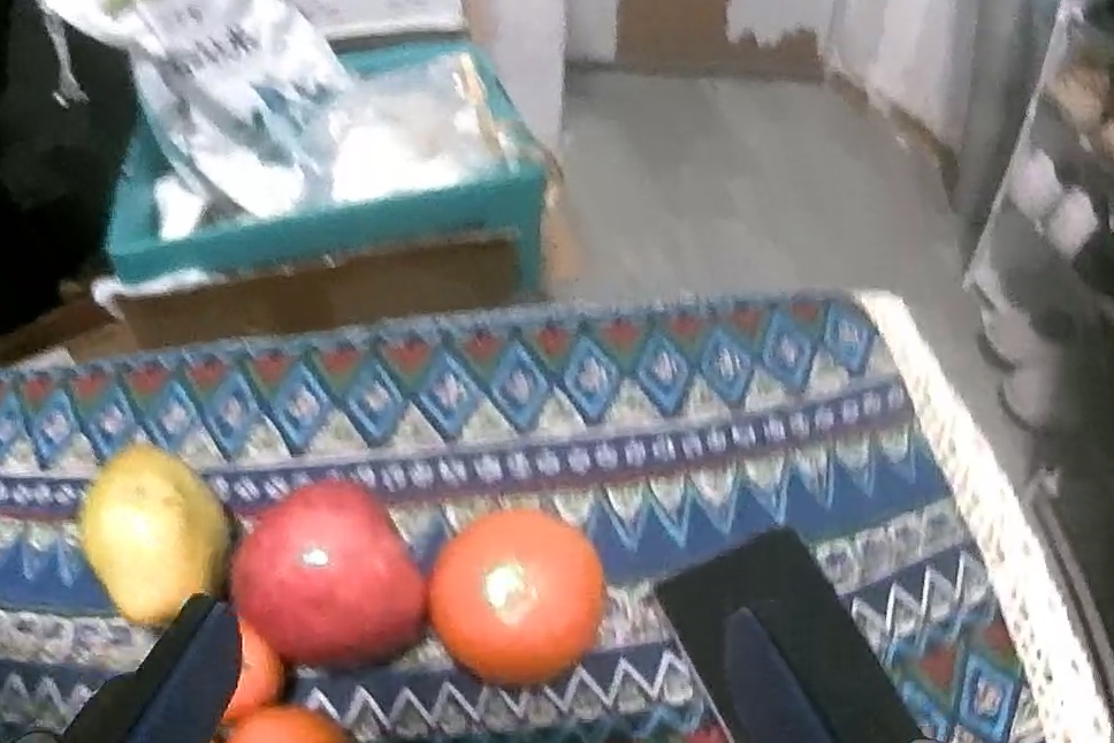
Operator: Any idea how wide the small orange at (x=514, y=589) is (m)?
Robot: 0.063
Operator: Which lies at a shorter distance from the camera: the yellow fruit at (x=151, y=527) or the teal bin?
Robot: yellow fruit
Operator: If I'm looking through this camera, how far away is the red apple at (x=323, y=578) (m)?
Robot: 0.235
